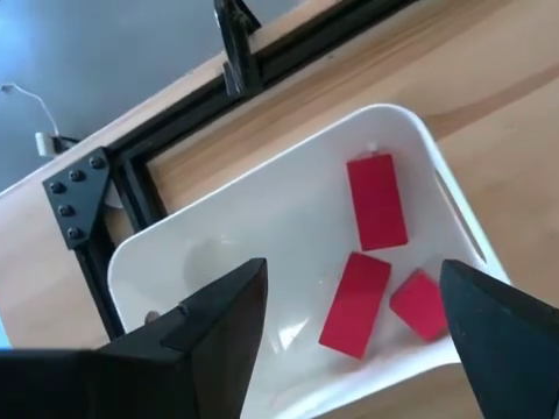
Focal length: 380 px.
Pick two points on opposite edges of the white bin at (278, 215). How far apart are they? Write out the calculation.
True size ≈ 14.0 cm
Edges: (246, 173), (367, 395)
Size in the image = √((367 − 246)² + (395 − 173)²) = 253 px
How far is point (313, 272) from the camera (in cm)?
27.3
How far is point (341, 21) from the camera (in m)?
0.27
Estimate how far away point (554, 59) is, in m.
0.25
